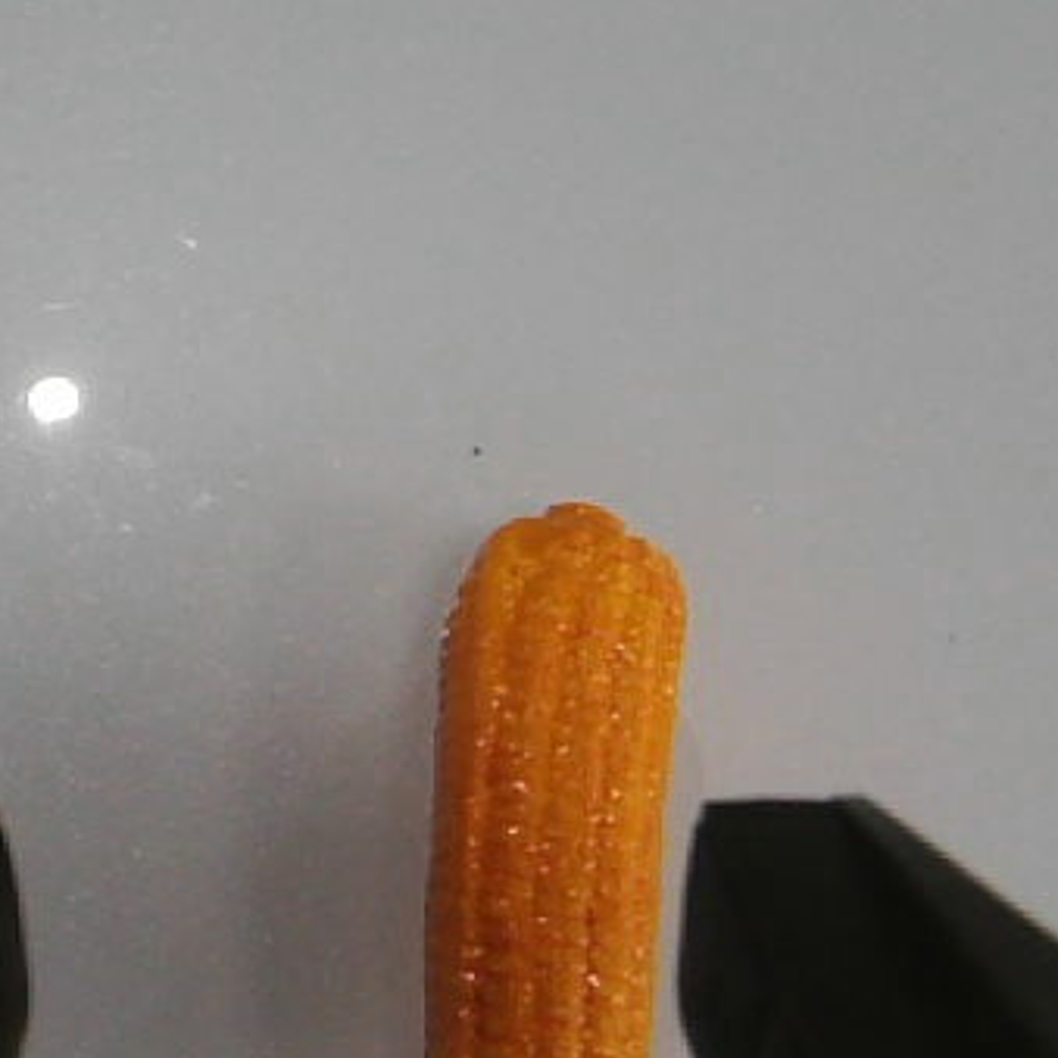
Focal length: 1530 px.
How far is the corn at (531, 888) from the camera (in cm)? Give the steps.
Real size ≈ 4.0 cm
Edge pixels: (431, 880), (658, 900)
Size in the image = √((658 - 431)² + (900 - 880)²) = 228 px
Distance = focal length · real size / size in the image = 1530 · 4.0 / 228 = 26.8 cm
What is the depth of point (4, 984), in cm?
10.7
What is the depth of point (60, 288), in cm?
37.4
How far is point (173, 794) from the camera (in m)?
0.317
